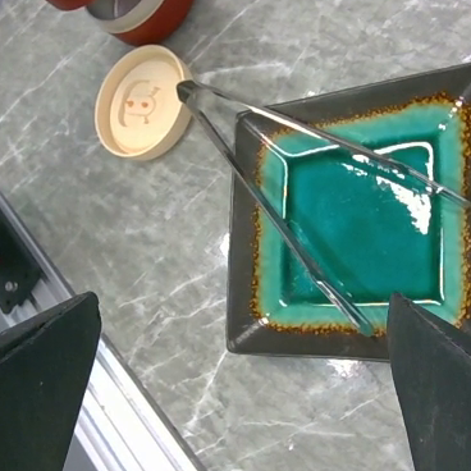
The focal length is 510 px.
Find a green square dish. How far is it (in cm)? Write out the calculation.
Position in the image: (383, 237)
Opposite edges: (355, 88), (368, 359)
Size in the image = sqrt((368 - 355)**2 + (359 - 88)**2) = 271 px
Real size ~ 20.4 cm
Depth = focal length * real size / size in the image = 510 * 20.4 / 271 = 38.4 cm
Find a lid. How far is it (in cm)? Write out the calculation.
Position in the image: (141, 118)
Opposite edges: (142, 47), (142, 159)
Size in the image = 159 - 47 = 112 px
Real size ~ 11.9 cm
Depth = focal length * real size / size in the image = 510 * 11.9 / 112 = 54.2 cm
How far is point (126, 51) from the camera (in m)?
0.55
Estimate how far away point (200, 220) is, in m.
0.47
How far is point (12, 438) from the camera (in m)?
0.10
